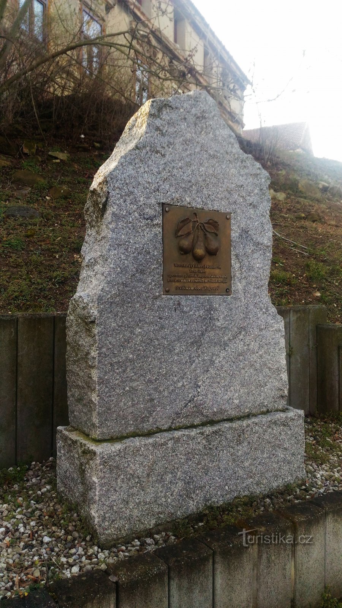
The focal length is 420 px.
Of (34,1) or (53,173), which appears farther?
(34,1)

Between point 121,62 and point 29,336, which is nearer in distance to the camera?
point 29,336

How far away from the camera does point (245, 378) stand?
2.55m

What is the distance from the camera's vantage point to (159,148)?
2287 millimetres

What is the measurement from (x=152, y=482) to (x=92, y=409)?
1.57 feet

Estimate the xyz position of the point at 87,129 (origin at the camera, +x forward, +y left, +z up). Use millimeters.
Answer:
(7172, 1401, 2941)

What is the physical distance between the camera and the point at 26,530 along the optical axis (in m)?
2.12

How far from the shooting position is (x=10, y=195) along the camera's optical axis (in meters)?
5.36

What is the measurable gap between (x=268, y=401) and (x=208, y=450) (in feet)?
1.80

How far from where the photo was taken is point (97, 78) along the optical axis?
660cm

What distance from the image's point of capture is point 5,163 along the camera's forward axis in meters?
5.95

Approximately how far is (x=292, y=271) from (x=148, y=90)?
15.3 feet

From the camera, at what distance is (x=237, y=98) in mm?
8609

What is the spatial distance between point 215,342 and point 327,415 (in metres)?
2.09

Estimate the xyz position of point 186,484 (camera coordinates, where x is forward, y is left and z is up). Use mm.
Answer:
(2242, -79, -953)

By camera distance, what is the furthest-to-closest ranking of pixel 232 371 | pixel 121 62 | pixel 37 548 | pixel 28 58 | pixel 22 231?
pixel 121 62
pixel 28 58
pixel 22 231
pixel 232 371
pixel 37 548

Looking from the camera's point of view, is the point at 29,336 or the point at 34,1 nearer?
the point at 29,336

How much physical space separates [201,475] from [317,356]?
7.33ft

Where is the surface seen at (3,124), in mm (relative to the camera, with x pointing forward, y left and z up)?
(6117, 2415, 2585)

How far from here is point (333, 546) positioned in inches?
87.7

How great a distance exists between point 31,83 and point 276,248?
4281 millimetres

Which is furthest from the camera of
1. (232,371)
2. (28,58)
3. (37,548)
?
(28,58)

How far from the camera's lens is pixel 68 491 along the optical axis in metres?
2.26
